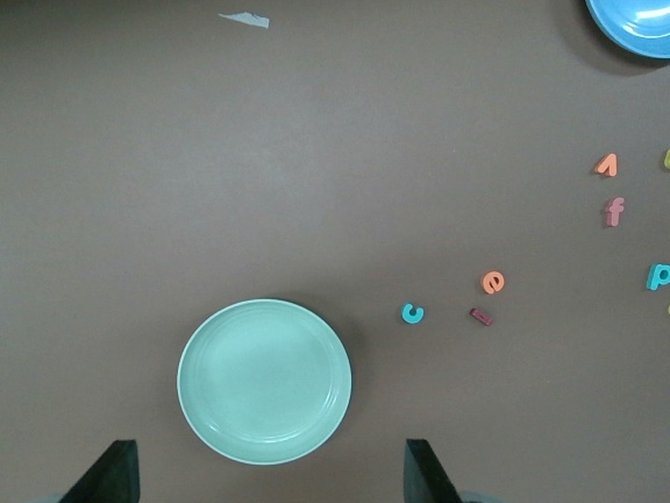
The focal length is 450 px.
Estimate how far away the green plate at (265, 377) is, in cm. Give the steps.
Actual span ≈ 19.6 cm
Edge pixels: (178, 381), (350, 381)
Apparent span = 350 - 178 = 172 px
Distance = focal length × actual span / apparent span = 450 × 19.6 / 172 = 51.3 cm
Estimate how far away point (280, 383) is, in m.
0.533
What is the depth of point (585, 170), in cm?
51.8
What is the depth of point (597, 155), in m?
0.516
